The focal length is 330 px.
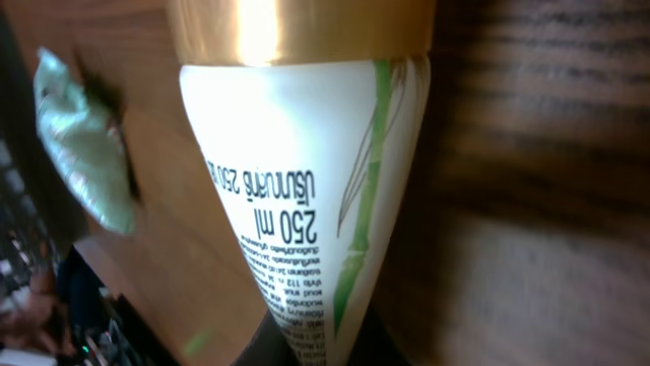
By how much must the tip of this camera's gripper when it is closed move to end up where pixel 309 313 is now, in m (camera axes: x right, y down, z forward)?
(-0.002, -0.010, -0.032)

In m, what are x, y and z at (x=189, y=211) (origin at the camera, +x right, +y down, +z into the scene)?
(-0.092, 0.021, 0.229)

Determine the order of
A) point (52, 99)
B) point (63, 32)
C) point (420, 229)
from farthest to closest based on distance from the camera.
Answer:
1. point (63, 32)
2. point (52, 99)
3. point (420, 229)

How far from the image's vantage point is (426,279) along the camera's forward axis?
11.8 centimetres

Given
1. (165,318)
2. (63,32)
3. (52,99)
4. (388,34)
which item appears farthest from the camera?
(165,318)

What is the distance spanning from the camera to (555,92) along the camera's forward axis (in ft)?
0.246

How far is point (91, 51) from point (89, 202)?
0.113m

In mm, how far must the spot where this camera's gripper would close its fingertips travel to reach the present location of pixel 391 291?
47

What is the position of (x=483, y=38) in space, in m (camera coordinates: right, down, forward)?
(0.040, -0.035, 0.080)

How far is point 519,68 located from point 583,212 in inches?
1.51

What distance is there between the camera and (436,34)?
0.086 m

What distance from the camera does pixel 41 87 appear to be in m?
0.225

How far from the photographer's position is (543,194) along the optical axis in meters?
0.084

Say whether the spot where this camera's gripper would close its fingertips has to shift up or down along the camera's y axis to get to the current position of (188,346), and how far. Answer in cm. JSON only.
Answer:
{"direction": "down", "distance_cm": 15.0}

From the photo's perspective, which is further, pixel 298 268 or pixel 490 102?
pixel 490 102

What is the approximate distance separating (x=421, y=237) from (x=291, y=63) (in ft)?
0.267

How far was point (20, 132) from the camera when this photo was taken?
0.376 m

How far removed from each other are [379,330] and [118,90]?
24.9cm

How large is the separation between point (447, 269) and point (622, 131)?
0.202 feet

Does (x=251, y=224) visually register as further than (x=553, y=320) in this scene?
No

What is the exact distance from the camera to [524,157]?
84mm

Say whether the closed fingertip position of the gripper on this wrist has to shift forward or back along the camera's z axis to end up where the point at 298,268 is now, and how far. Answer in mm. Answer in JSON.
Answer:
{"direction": "back", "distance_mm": 35}

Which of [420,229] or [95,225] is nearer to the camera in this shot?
[420,229]

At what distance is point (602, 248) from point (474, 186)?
32 millimetres

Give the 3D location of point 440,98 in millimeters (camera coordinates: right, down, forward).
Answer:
(33, -23, 92)

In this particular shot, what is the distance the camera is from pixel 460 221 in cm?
10.1

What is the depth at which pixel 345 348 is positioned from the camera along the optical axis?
0.214 ft
